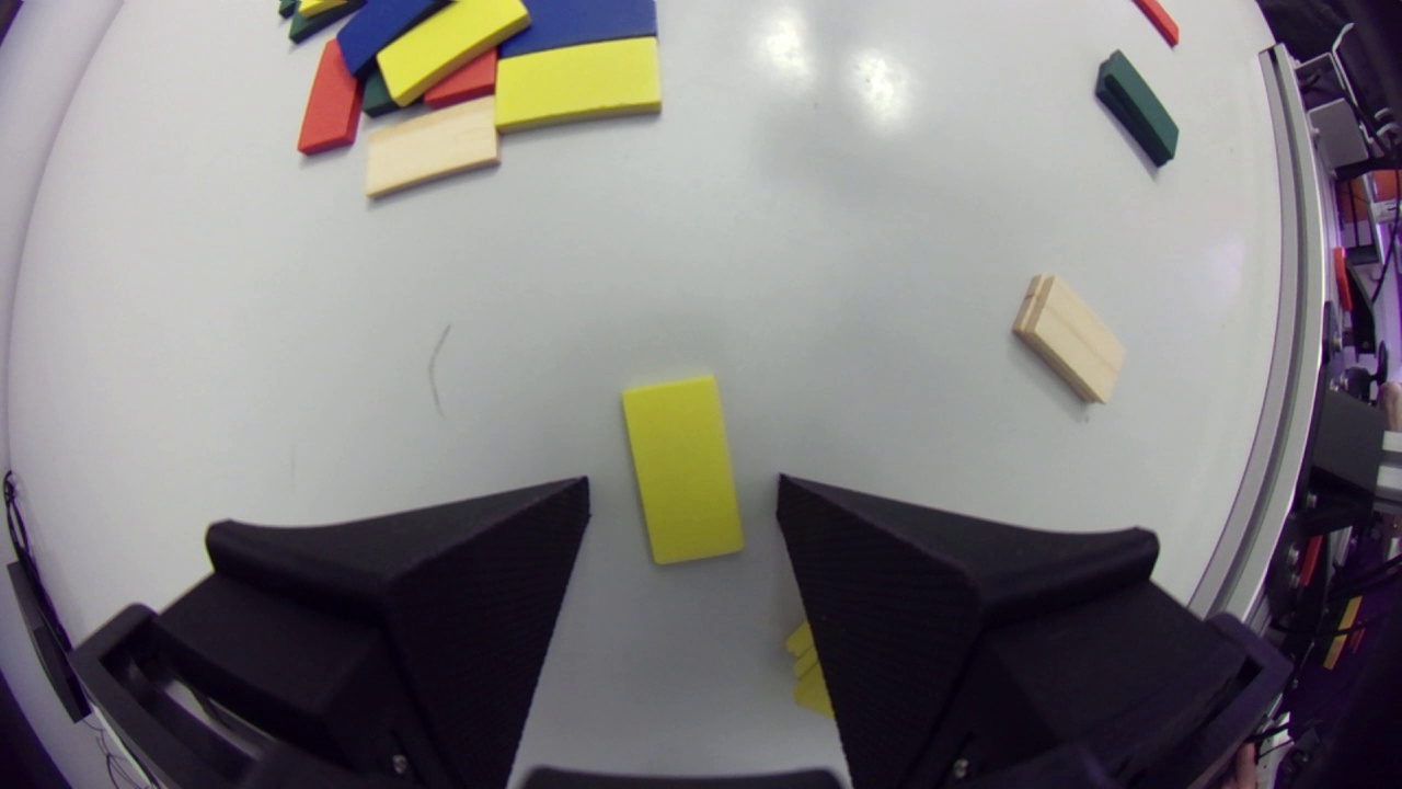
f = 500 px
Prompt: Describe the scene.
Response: A black two-fingered gripper is over a white table, with a rectangular block lying between its fingers. More blocks in several colours are piled near the top left, and a few others lie apart on the right. Cables and equipment can be seen past the table's right edge.

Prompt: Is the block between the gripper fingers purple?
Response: No, it's yellow.

Prompt: From this photo, how wide is the loose yellow brick at <680, 468>?
Response: 21 mm

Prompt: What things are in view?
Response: Yellow, blue, red, green and plain wood blocks, a white table, a black gripper, and some cables and equipment.

